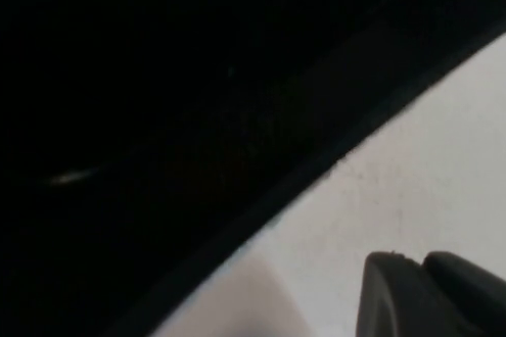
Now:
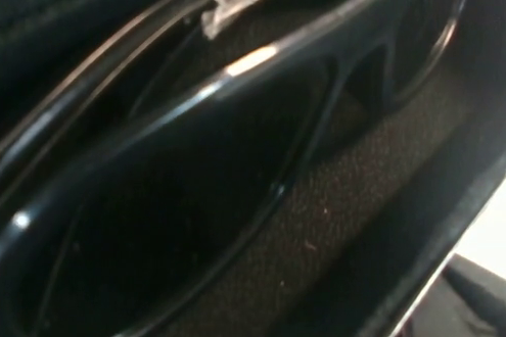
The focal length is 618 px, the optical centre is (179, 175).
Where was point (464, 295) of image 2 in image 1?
on the gripper
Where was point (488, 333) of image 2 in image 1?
on the gripper
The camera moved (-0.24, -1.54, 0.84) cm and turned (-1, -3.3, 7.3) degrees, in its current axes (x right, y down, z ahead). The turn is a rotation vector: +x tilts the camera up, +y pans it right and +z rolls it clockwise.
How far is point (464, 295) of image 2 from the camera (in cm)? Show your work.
Same point in image 1: it moves with the camera, so can't triangulate
Estimated depth: about 9.3 cm
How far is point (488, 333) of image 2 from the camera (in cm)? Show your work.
Same point in image 1: it moves with the camera, so can't triangulate
Estimated depth: about 8.3 cm
